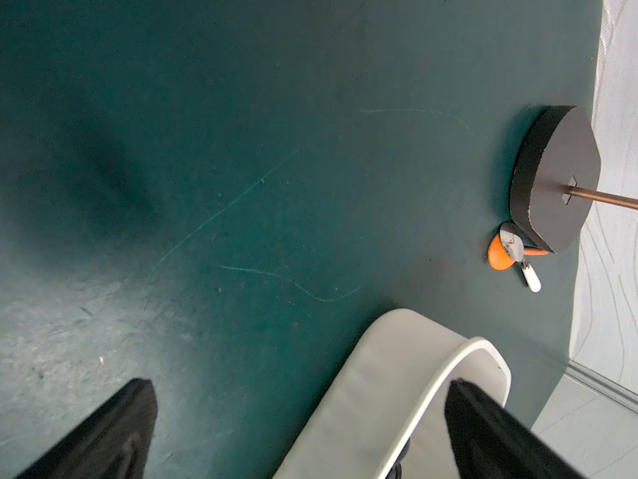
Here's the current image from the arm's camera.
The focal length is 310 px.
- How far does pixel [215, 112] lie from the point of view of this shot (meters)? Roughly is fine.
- Around 0.12 m.
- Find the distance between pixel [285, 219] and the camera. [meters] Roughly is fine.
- It's about 0.16 m away.
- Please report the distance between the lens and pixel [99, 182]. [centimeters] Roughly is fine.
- Somewhere near 11 cm.
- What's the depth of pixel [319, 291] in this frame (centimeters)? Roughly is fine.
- Estimated at 20 cm.
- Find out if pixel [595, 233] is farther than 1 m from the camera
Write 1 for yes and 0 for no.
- 0
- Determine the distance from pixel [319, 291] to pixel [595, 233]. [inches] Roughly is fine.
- Straight line: 21 in.
